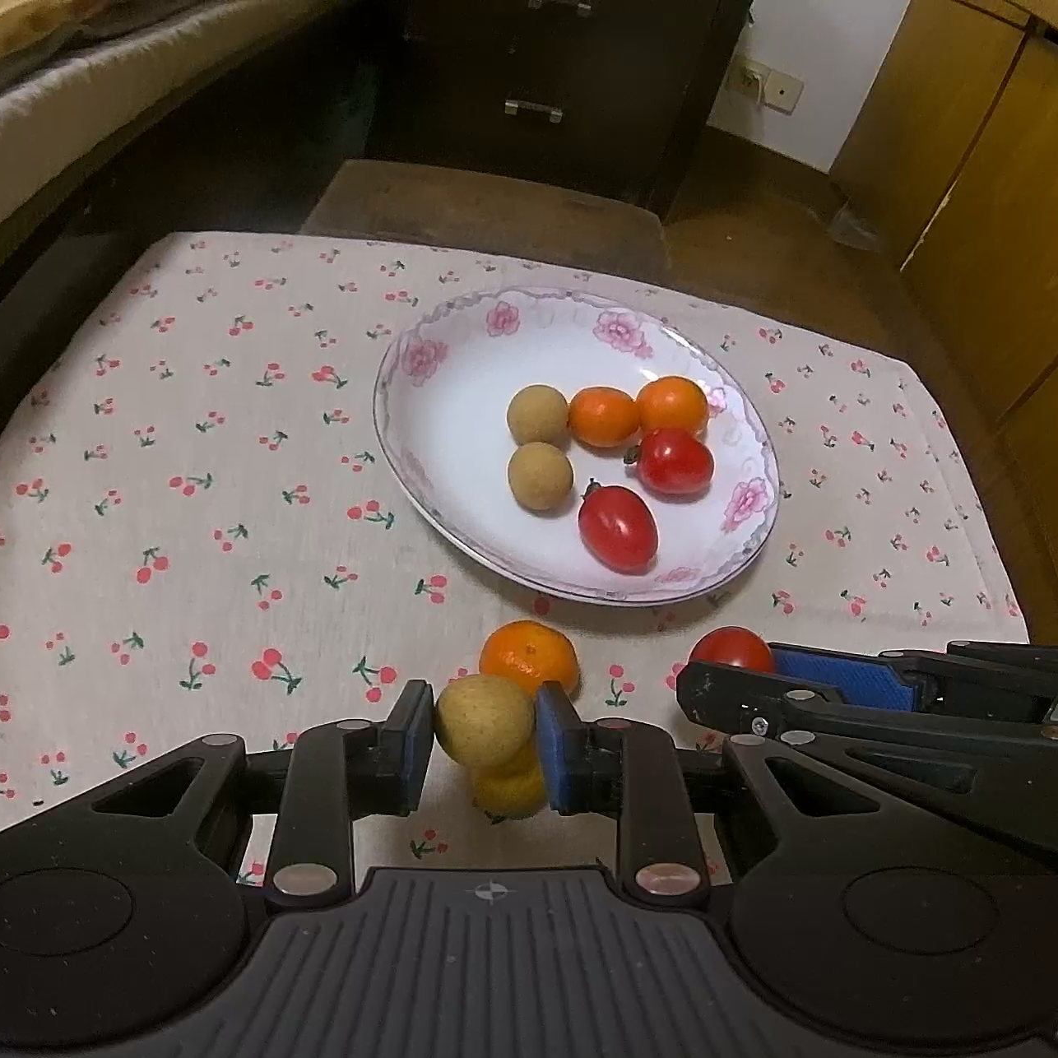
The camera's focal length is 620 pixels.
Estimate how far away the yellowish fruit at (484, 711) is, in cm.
15.8
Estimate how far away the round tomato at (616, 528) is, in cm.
24.5
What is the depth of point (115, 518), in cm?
22.5
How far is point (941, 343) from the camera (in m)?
0.777
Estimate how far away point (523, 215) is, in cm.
42.3
